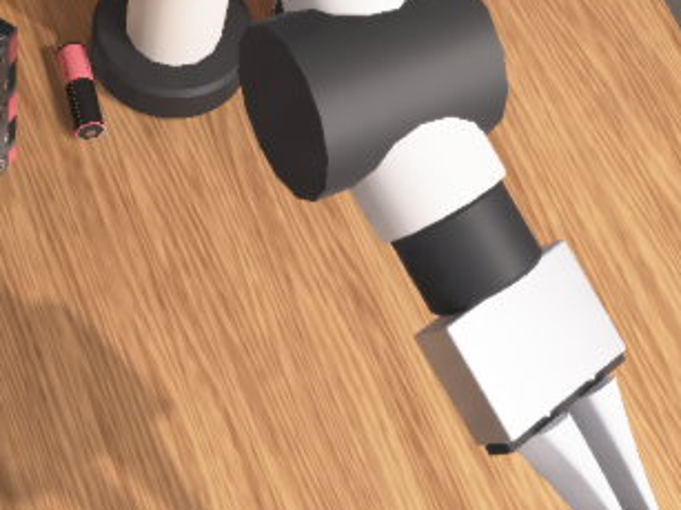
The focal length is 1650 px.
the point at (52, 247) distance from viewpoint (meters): 1.11
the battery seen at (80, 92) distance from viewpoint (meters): 1.15
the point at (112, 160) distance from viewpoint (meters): 1.15
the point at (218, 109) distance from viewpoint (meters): 1.19
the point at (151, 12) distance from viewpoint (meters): 1.11
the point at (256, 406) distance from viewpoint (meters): 1.09
